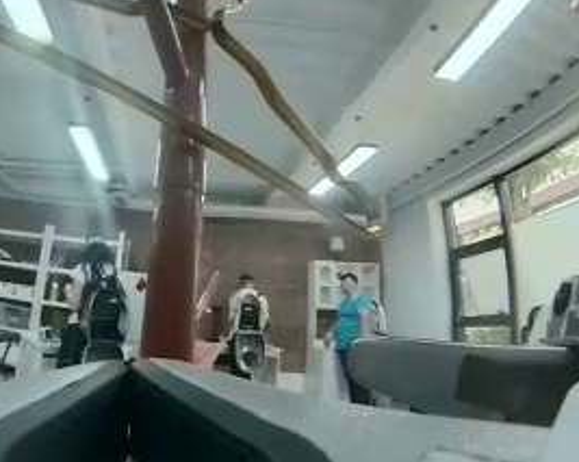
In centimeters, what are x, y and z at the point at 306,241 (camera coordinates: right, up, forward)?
(24.7, -15.3, 494.9)

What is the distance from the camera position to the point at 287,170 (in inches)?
168.30

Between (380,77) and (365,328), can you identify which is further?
(365,328)

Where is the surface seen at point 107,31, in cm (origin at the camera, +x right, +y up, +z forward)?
(-110.4, 136.6, 171.2)

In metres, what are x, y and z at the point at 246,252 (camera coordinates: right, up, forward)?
(-0.562, -0.295, 4.502)

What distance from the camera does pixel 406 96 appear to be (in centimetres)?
296.0

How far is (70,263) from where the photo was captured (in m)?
3.388

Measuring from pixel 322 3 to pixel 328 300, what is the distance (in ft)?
11.963

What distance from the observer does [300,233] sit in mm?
4948

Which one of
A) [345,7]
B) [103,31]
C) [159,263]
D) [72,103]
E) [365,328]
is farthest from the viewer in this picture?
[365,328]

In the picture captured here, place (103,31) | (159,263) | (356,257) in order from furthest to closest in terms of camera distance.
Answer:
(356,257), (103,31), (159,263)

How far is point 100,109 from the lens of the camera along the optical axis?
2538 millimetres

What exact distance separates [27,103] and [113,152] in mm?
1241

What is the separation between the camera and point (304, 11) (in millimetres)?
1927

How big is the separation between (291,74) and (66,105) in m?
2.041

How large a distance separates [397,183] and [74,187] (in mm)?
4524

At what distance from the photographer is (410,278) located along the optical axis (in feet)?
15.766

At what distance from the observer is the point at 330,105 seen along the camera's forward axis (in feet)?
9.847

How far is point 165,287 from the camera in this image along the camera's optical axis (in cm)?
17.8

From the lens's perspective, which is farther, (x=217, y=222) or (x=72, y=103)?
(x=217, y=222)

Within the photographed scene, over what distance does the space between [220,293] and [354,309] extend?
1.650 metres

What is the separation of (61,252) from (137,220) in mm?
1144

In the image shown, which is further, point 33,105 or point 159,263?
point 33,105
